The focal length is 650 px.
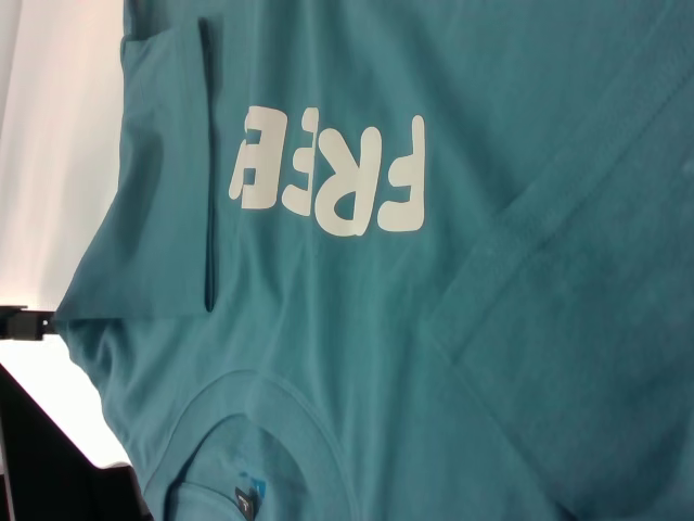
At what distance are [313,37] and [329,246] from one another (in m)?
0.110

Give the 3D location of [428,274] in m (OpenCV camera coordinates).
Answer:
(0.031, 0.004, 0.265)

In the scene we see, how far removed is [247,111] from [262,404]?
0.536 ft

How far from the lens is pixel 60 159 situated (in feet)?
2.020

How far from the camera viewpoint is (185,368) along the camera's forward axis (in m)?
0.393

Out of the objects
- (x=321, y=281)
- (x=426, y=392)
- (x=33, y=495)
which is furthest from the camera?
(x=33, y=495)

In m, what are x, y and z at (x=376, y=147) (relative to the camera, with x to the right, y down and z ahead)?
(0.011, -0.052, 0.294)

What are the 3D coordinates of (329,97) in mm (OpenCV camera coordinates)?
(-12, -81, 318)

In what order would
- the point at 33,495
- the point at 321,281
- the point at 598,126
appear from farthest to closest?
the point at 33,495, the point at 321,281, the point at 598,126

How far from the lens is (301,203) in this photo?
327 millimetres

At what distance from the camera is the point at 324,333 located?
0.305 m

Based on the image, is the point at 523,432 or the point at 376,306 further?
the point at 376,306

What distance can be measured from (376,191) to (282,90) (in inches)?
3.60

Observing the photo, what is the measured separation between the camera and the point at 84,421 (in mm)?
516

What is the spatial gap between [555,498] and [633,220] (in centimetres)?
9.4

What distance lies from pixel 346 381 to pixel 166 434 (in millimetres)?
163

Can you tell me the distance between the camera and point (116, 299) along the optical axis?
0.453 meters

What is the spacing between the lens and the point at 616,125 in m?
0.215

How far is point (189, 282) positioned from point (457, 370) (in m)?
0.207

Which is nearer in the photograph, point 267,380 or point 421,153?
point 421,153

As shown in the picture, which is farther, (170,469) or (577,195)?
(170,469)

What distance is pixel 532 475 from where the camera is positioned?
22.6cm

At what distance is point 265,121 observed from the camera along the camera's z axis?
0.346 meters
